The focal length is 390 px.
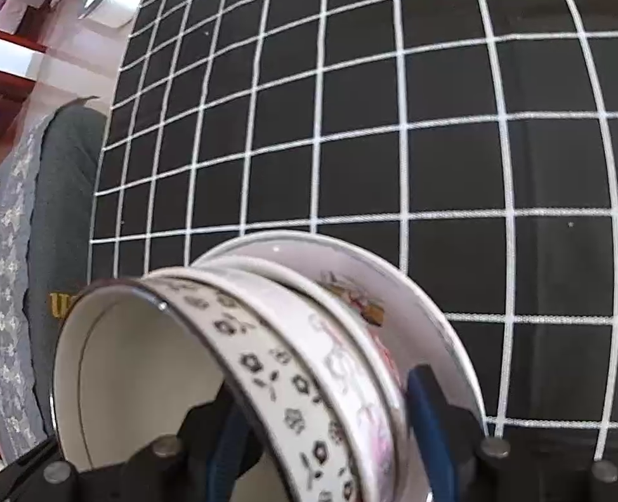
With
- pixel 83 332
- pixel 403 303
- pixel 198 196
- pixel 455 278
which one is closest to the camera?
pixel 83 332

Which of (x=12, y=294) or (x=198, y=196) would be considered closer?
(x=198, y=196)

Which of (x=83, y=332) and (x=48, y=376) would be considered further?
(x=48, y=376)

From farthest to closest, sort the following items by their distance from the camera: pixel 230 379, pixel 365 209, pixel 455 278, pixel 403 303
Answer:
1. pixel 365 209
2. pixel 455 278
3. pixel 403 303
4. pixel 230 379

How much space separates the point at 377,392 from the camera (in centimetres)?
9.4

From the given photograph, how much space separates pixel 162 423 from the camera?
0.442ft

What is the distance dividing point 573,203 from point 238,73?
22.8cm

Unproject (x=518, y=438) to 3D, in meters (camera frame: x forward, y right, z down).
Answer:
(0.140, 0.093, 0.083)

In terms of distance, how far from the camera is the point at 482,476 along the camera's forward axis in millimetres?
67

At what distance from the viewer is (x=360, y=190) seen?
0.645ft

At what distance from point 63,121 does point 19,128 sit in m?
2.315

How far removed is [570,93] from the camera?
14.3cm

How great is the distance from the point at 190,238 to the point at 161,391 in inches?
5.66

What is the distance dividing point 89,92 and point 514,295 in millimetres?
1768

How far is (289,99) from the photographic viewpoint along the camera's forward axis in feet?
0.748

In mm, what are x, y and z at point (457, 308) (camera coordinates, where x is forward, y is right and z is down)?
(164, 67, 26)

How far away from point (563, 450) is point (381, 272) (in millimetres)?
118

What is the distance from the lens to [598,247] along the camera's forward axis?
0.133 metres

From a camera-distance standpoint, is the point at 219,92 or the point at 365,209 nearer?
the point at 365,209

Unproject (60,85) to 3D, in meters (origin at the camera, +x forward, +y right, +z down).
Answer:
(1.657, -1.357, -0.910)

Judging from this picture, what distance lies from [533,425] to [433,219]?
10.7cm

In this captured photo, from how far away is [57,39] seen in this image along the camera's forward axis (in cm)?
194.0

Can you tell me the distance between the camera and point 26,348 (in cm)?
46.5
